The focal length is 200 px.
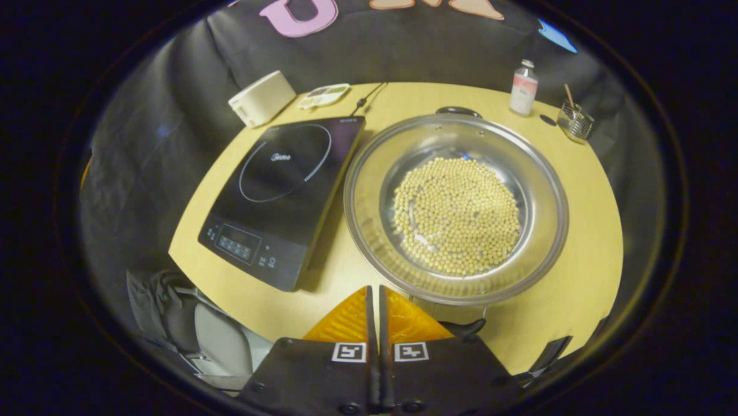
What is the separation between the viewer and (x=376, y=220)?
0.768 ft

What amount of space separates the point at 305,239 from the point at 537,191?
1.038ft

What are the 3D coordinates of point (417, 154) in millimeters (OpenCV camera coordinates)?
(75, -94, 284)

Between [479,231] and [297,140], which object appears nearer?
[479,231]

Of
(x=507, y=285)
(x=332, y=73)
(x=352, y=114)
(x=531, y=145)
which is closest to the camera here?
(x=507, y=285)

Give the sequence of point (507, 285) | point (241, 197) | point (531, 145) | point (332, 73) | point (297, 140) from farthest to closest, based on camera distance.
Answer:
point (332, 73) → point (297, 140) → point (241, 197) → point (531, 145) → point (507, 285)

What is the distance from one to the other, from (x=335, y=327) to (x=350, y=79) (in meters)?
0.70

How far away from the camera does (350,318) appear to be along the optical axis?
9.4cm

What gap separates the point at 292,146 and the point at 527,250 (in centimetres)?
39.7

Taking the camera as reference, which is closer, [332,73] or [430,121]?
[430,121]

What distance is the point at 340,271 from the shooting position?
23.9 centimetres

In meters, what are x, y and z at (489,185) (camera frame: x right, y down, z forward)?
(0.181, -0.039, 0.252)

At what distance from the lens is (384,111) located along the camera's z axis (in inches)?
16.02

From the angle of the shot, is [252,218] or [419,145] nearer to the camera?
[252,218]

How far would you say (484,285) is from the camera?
16.7 cm

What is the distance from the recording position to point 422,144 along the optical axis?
27.6 cm

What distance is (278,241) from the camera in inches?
8.56

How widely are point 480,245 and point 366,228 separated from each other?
145mm

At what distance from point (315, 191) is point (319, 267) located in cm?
11.5

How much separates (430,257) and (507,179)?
18.2 centimetres

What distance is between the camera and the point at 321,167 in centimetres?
26.8

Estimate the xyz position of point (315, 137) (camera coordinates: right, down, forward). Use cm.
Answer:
(-9.4, -13.8, 31.0)

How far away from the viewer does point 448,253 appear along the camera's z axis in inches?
8.48
